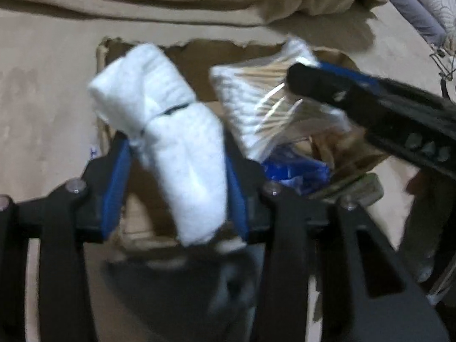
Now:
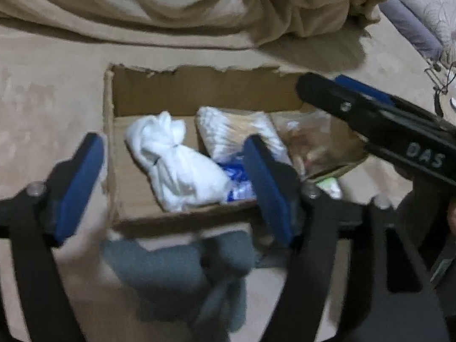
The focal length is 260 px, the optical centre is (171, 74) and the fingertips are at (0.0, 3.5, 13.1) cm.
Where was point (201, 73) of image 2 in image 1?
[217, 48]
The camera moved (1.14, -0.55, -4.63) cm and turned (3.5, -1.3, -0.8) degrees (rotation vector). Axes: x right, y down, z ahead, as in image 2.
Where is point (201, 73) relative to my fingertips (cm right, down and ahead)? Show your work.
In image 1: (217, 48)
Lens distortion: small
With the camera's turn undone = (217, 48) rotated by (-3.5, 1.3, 0.8) degrees = (223, 65)
Shift in x = 223 - 201 = 22 px
Pixels from centre = 223 - 171 = 52 px
Depth = (focal length * move right - pixels from centre * move ahead) / shift = (260 * 1.14 - 52 * (-4.63)) / 22 = (296.4 - (-240.76)) / 22 = 537.16 / 22 = 24.4 cm
Right of the camera = (x - centre x) * depth / focal length = (201 - 171) * 24.4 / 260 = 2.8 cm
Down from the camera = (y - centre y) * depth / focal length = (73 - 74) * 24.4 / 260 = -0.1 cm
Offset = (right, down, depth) - fingertips = (2.8, -0.1, 24.4) - (0.0, 3.5, 13.1) = (2.8, -3.6, 11.3) cm
If I closed now, would that point be between the fingertips? no
